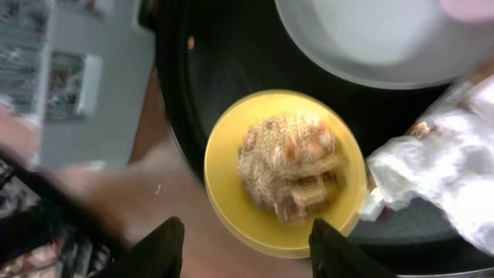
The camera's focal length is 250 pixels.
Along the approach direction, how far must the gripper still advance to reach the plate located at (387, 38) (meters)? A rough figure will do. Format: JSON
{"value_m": 0.13}
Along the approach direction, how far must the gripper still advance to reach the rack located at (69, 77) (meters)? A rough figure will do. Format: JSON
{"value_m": 0.15}
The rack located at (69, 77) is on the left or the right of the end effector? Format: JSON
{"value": "left"}
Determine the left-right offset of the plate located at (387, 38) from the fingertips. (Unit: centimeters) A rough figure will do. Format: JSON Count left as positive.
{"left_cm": -10}
